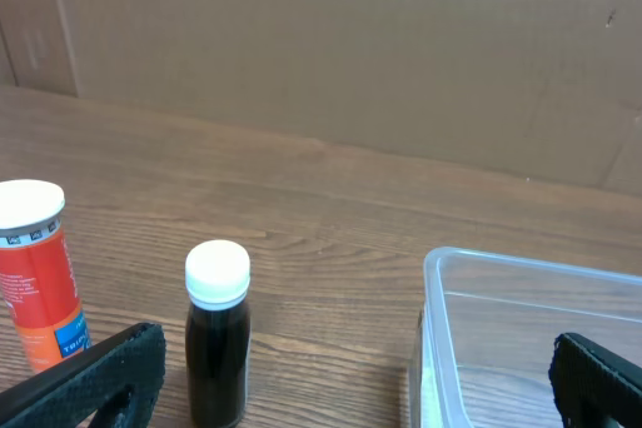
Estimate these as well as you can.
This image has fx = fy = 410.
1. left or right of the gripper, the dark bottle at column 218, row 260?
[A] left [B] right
A
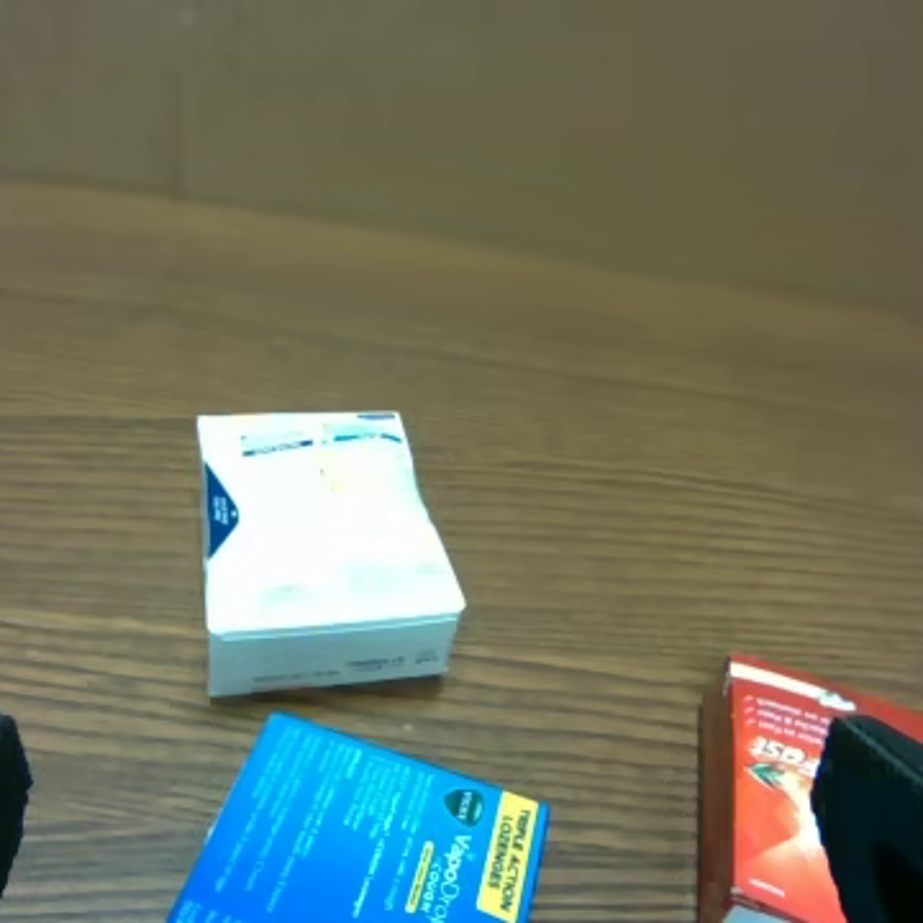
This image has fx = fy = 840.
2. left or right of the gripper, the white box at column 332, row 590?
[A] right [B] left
B
